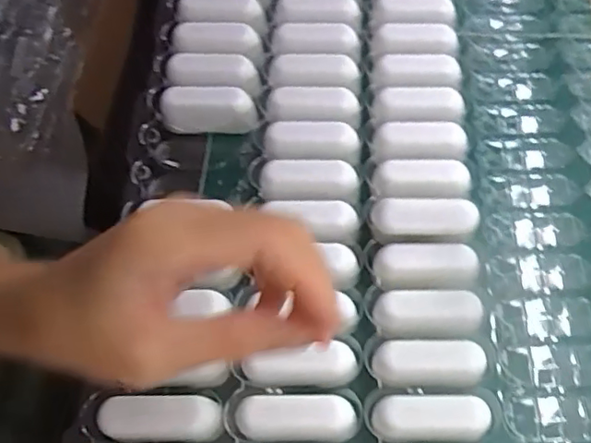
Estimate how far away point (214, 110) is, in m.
0.392
